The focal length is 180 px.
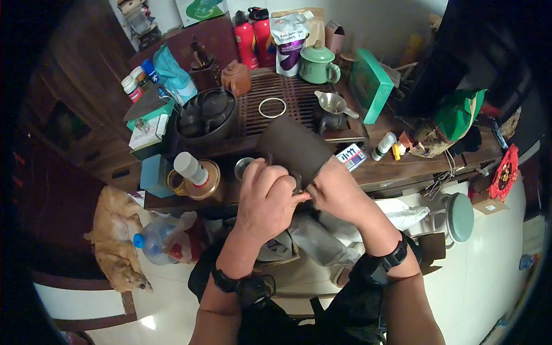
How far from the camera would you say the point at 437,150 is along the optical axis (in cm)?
35.9

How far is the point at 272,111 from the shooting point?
0.436 m

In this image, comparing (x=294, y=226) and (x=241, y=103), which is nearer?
(x=241, y=103)

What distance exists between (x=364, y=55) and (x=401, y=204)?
0.525 meters

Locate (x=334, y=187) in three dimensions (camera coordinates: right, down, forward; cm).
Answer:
(6.7, 1.4, 22.1)

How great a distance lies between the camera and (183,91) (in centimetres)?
39.5

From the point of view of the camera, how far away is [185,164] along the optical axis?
0.304m

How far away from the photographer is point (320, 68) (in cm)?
40.9

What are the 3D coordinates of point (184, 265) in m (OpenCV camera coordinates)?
(-0.413, 0.373, 0.595)

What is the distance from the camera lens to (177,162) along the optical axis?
0.993 feet

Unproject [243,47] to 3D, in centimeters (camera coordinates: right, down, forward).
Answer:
(-12.7, -42.6, 46.2)

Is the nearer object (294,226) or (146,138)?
(146,138)

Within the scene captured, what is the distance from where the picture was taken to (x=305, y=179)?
0.239 metres

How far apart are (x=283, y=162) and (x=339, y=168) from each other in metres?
0.076

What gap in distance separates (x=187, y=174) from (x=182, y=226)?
29.1 centimetres

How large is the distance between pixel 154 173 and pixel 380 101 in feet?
2.057

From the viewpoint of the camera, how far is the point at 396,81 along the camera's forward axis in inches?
18.95

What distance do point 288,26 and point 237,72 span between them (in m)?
0.184

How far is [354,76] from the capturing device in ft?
1.552

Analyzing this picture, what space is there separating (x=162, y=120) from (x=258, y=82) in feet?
0.991
